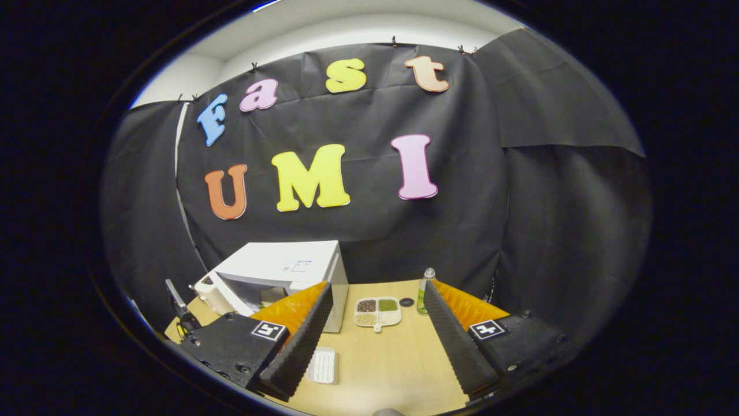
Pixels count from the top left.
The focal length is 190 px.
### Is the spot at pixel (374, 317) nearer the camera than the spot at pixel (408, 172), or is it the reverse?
spot at pixel (374, 317)

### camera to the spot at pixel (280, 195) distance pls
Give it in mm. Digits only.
789

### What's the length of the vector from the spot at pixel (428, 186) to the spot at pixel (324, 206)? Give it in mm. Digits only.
462

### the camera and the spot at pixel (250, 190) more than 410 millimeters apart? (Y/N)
Y.

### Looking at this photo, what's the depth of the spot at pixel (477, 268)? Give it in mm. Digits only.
820

